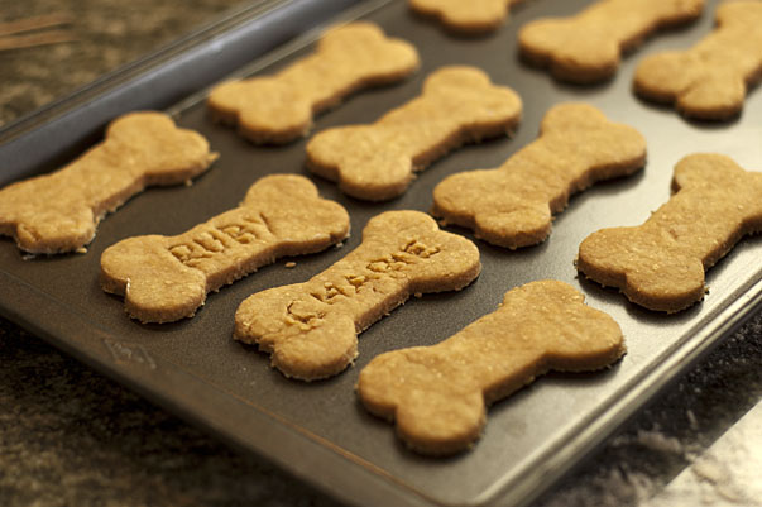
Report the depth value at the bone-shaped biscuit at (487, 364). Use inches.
Estimated at 18.6 inches.
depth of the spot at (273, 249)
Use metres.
Roughly 0.532 metres.
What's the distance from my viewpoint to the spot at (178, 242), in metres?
About 0.533 metres from the camera.
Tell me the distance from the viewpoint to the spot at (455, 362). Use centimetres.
47.5 centimetres or so.
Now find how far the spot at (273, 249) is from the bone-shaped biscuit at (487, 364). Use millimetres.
About 97 millimetres, straight-line.
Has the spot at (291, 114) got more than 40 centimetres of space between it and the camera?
Yep
